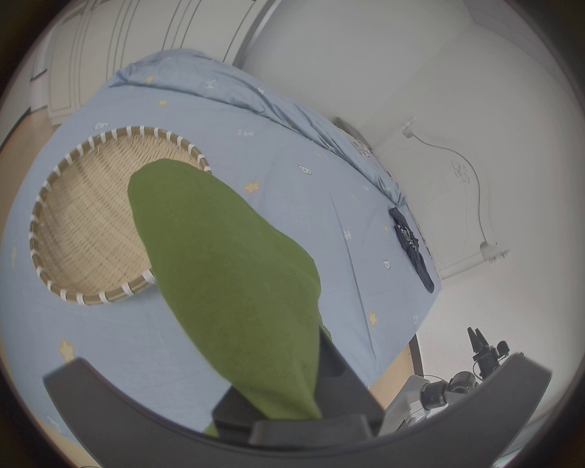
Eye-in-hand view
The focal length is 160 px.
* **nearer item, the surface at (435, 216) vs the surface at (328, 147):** the surface at (328, 147)
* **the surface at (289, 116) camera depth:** 58.8 centimeters
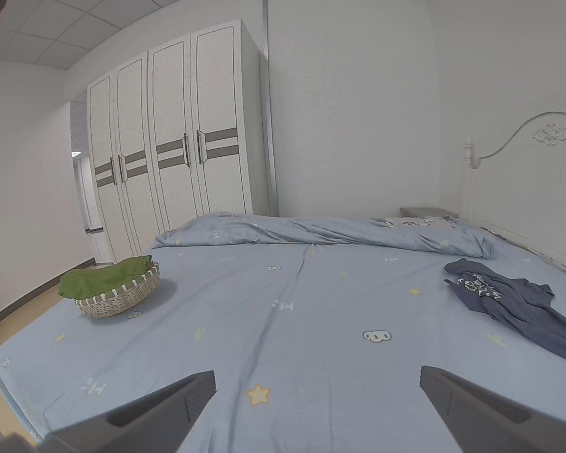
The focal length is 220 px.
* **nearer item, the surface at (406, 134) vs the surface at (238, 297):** the surface at (238, 297)
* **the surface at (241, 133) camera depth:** 148.2 centimeters
